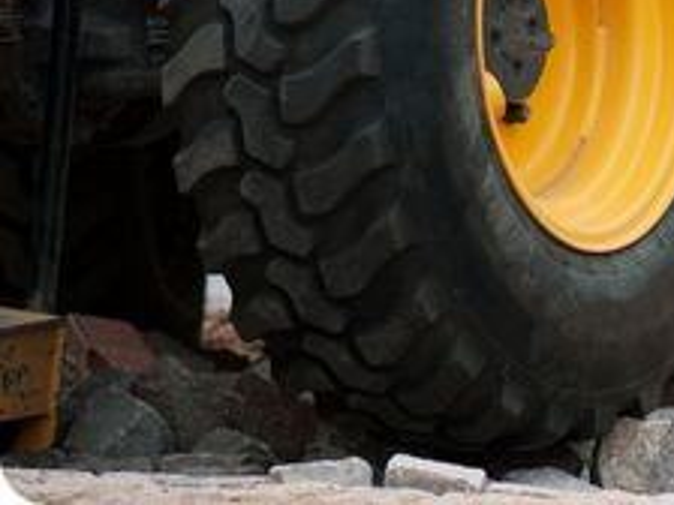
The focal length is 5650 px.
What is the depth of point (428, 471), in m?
6.85
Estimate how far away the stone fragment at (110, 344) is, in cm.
873.7
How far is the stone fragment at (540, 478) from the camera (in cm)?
724.4
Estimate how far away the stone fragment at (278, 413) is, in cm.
803.2
